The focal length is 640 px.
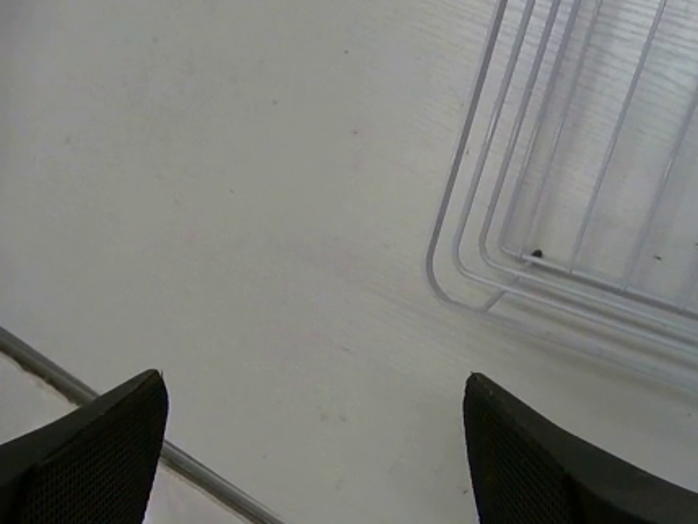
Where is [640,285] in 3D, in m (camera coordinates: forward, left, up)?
(0.369, -0.168, -0.014)

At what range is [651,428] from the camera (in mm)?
373

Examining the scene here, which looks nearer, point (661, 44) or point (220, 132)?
point (661, 44)

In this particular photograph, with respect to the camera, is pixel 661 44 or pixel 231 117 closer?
pixel 661 44

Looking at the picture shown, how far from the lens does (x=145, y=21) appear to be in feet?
1.64

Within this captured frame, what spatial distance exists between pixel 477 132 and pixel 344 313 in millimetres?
151

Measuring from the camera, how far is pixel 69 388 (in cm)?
58.4

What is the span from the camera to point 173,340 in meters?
0.52

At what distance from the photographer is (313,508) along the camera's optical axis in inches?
19.00

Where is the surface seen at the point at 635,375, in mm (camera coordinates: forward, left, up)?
(374, -170, -67)

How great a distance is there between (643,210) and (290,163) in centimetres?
23.2

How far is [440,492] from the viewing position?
0.43m

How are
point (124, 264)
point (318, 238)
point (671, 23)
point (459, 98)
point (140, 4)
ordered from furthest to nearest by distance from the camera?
point (124, 264) → point (140, 4) → point (318, 238) → point (459, 98) → point (671, 23)

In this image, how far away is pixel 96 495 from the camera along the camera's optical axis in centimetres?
10.3

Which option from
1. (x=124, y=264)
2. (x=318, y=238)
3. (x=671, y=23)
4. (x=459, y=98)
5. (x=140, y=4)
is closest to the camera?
(x=671, y=23)

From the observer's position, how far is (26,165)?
57.3 cm

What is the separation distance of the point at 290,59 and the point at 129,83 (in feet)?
0.48

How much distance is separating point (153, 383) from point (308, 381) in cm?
34.1

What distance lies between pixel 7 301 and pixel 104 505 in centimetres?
57.8

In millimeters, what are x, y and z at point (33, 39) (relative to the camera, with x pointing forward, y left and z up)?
(552, 268, 188)

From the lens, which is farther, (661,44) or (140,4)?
(140,4)

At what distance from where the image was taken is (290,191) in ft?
1.51

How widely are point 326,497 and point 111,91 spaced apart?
1.195ft
